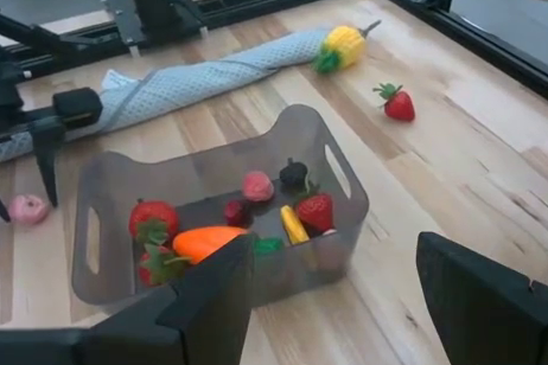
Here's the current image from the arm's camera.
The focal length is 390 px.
[INFO] the orange carrot at [202, 244] depth along approach from the fingertips: 6.5 inches
[INFO] fingertips to the lone strawberry at [396, 103] along approach axis: 13.0 inches
[INFO] the lone strawberry at [396, 103] left or right of hand: right
[INFO] fingertip-to-orange carrot at [202, 244] lateral offset: left: 3.4 inches
